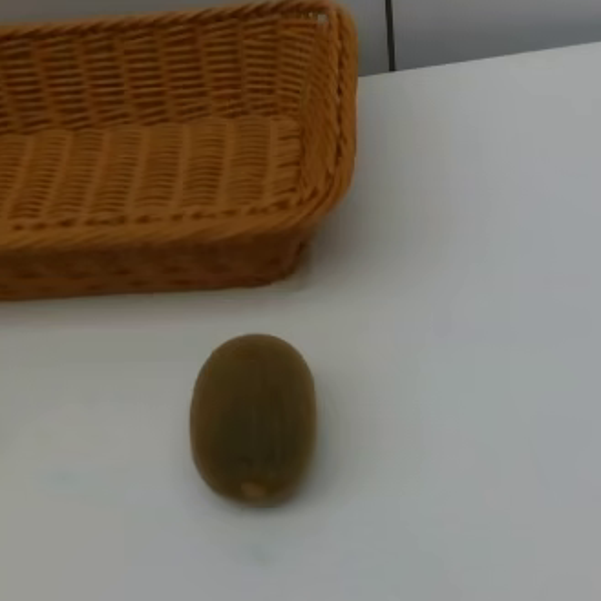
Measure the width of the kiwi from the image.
Something like 0.052 meters.
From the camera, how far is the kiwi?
The camera is 0.443 meters from the kiwi.
